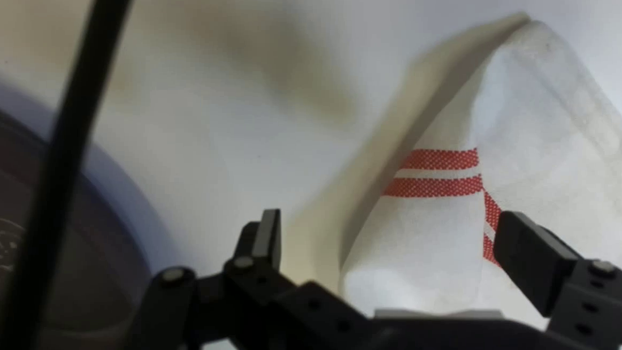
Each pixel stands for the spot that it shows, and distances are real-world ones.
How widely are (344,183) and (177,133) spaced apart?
10.4 cm

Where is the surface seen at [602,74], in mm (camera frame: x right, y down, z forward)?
(136, -47, 184)

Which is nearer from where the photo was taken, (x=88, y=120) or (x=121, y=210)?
(x=88, y=120)

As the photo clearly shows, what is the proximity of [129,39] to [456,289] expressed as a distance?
239 millimetres

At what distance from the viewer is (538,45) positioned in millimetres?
177

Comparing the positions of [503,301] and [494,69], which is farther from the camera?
[503,301]

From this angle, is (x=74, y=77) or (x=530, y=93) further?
(x=74, y=77)

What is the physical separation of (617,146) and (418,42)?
0.116 metres

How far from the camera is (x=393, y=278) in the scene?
0.230 meters

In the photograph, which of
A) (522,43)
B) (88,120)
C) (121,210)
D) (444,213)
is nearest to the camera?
(522,43)

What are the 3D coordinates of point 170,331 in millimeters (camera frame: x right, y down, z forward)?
(-32, 36, 89)

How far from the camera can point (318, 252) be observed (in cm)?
26.9

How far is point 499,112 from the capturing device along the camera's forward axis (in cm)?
19.4

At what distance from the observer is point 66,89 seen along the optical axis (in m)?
0.229

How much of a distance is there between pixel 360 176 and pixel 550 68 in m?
0.108

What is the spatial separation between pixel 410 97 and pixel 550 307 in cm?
11.5

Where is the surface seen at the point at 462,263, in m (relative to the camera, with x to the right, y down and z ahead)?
(0.089, 0.052, 0.230)

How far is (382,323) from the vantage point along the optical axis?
93mm

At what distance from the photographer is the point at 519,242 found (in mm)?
140

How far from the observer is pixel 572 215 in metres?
0.225

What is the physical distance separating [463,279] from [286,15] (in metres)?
0.183

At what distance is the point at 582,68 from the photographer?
181 millimetres

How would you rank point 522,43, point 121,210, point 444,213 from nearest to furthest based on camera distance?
point 522,43 < point 444,213 < point 121,210
